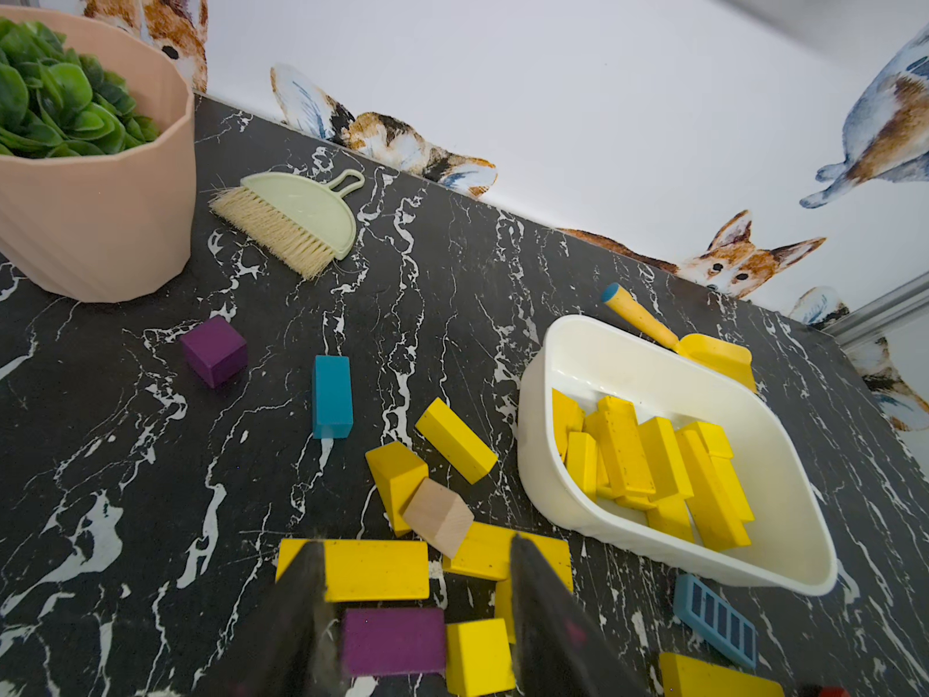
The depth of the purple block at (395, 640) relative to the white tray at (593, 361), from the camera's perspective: closer.
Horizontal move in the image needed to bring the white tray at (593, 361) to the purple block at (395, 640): left.
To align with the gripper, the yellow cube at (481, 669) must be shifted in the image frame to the left.
